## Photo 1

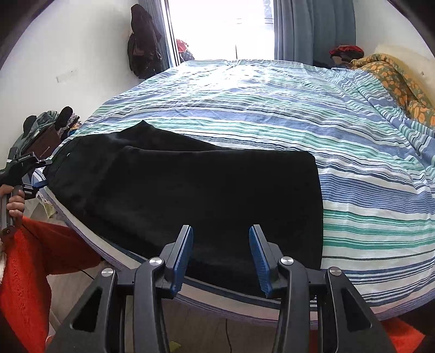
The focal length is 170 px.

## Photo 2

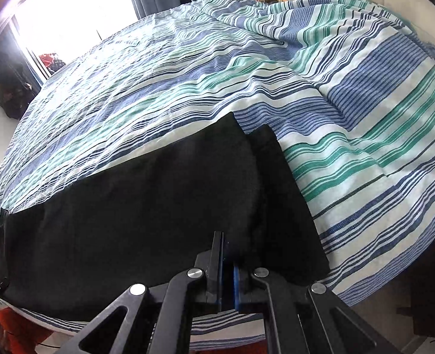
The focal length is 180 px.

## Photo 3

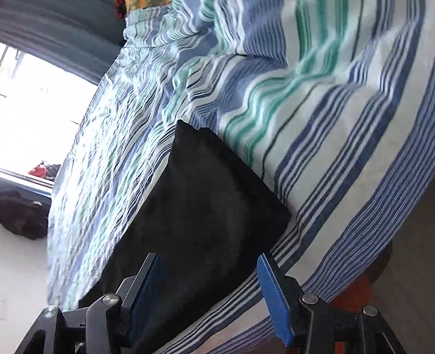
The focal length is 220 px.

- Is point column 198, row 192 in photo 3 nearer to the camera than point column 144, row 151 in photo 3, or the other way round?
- The nearer one is point column 198, row 192 in photo 3.
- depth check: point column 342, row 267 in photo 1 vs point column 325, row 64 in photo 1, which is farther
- Point column 325, row 64 in photo 1 is further away.
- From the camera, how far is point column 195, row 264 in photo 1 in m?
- Close to 0.142 m.
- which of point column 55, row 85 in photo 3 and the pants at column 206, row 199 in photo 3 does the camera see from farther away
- That's point column 55, row 85 in photo 3.
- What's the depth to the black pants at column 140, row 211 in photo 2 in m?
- 0.141 m from the camera.
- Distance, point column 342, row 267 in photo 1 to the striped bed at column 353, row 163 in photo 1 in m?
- They're about 0.191 m apart.
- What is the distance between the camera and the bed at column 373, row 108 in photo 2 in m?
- 0.137 m from the camera.
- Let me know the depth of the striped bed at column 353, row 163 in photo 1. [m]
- Roughly 0.217 m.
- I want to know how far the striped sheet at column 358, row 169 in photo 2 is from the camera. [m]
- The depth is 0.116 m.
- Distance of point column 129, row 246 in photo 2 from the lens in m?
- The depth is 0.131 m.
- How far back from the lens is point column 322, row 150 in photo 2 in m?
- It's 0.141 m away.
